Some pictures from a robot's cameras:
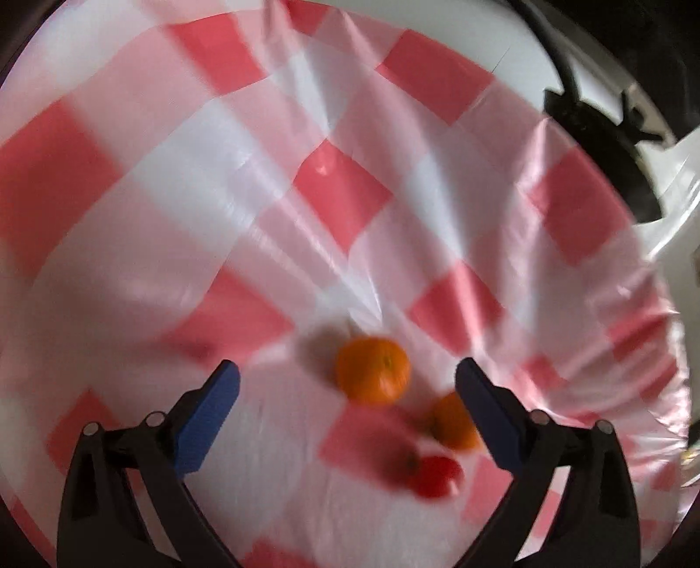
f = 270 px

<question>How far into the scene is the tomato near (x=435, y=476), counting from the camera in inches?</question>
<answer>4.5 inches</answer>
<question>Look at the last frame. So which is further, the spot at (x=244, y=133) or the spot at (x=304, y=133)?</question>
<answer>the spot at (x=304, y=133)</answer>
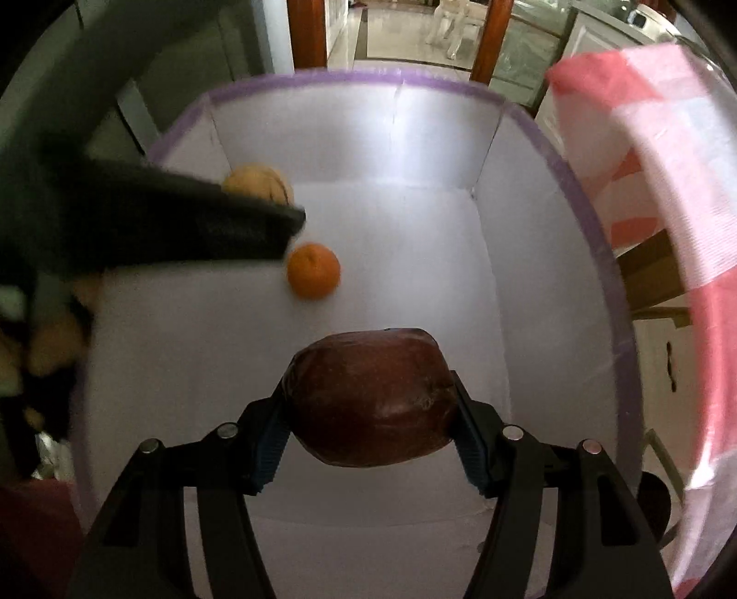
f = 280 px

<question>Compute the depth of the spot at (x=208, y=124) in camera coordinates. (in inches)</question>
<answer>6.2 inches</answer>
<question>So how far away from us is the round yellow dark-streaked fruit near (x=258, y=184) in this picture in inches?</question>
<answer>4.8 inches</answer>
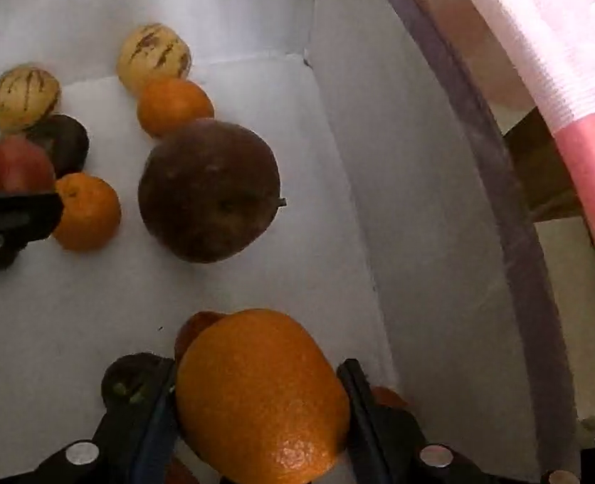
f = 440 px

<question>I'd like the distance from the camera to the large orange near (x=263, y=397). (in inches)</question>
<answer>3.4 inches</answer>
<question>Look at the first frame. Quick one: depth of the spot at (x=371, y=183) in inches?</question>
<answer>6.1 inches</answer>
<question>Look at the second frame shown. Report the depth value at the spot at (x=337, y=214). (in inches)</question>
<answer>9.0 inches</answer>
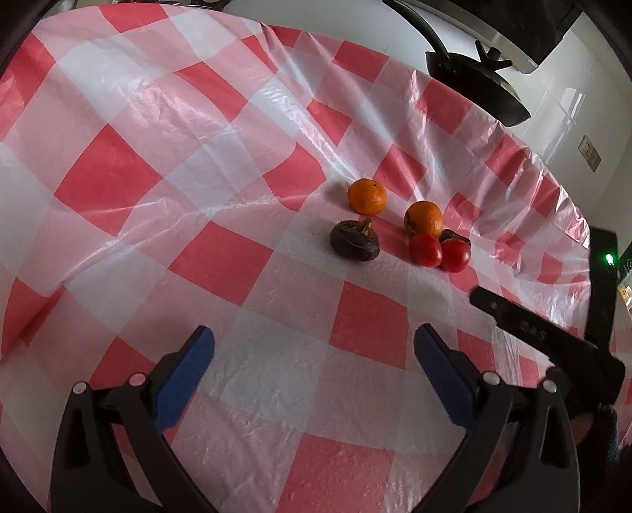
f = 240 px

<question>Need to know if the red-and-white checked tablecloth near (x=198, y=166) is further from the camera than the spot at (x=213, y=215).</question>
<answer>no</answer>
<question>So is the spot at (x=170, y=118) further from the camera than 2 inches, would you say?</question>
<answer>yes</answer>
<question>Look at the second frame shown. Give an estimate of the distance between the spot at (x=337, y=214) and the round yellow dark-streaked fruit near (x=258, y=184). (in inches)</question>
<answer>4.4 inches</answer>
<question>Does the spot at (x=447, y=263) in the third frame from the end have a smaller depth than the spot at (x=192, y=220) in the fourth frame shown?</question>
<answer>no</answer>
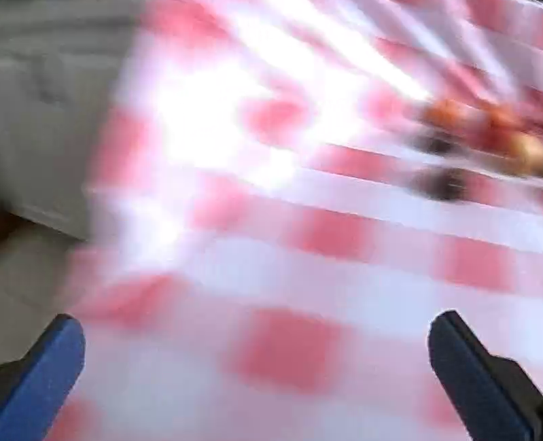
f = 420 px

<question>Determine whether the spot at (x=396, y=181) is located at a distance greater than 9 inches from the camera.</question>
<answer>yes</answer>
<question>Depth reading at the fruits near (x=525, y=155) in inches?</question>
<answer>14.2 inches</answer>
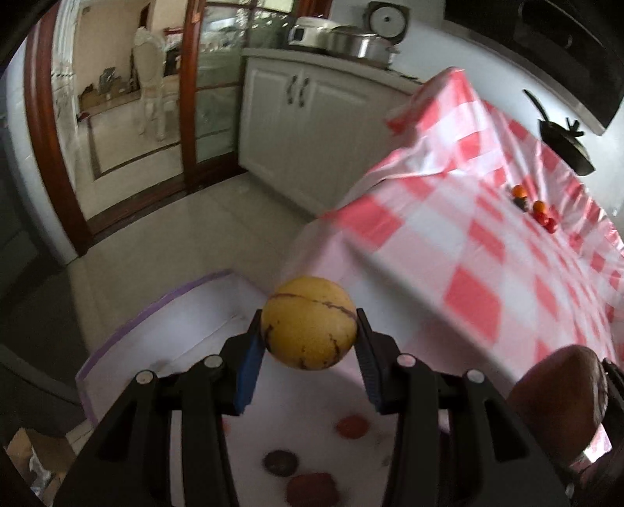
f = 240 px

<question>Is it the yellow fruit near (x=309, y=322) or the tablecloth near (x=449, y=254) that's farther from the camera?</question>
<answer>the tablecloth</answer>
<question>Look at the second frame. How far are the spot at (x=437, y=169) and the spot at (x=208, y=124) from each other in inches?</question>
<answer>7.8 inches</answer>
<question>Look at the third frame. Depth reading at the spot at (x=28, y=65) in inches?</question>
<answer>8.6 inches</answer>
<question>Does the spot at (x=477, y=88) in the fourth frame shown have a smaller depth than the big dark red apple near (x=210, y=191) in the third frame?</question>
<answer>no</answer>
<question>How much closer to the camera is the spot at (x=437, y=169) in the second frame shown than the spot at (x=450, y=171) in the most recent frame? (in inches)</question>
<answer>3.6 inches</answer>
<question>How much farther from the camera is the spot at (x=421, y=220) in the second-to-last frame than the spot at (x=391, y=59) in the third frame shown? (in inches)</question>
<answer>6.3 inches</answer>
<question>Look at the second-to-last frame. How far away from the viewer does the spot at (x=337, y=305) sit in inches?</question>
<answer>10.2 inches</answer>
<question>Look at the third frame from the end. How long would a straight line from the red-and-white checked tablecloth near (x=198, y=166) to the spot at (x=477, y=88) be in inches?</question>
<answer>21.4 inches</answer>
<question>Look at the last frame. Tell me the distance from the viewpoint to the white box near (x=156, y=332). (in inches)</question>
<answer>8.7 inches</answer>
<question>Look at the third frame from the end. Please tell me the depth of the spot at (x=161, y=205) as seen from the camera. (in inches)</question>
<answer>5.5 inches</answer>
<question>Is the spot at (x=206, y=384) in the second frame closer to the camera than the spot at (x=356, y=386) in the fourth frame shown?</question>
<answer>no</answer>
